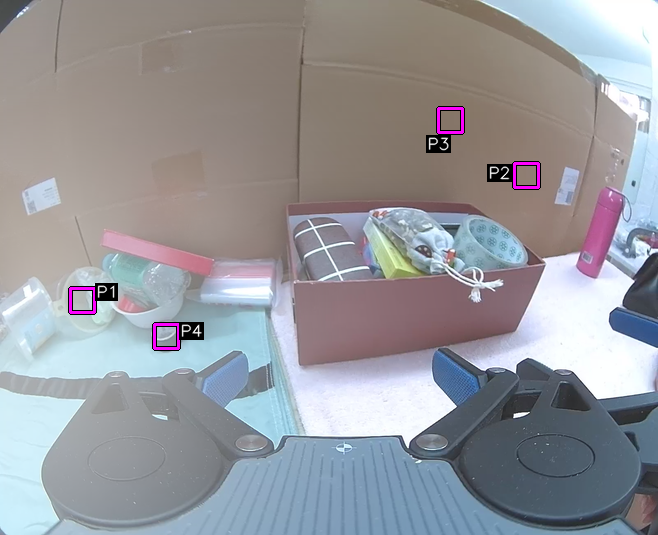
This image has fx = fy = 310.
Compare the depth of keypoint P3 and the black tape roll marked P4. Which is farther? Keypoint P3 is farther.
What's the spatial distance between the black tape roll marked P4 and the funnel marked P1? approx 0.165 meters
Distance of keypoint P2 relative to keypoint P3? Best guess: 0.216 meters.
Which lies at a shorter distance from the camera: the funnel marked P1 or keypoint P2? The funnel marked P1, it seems.
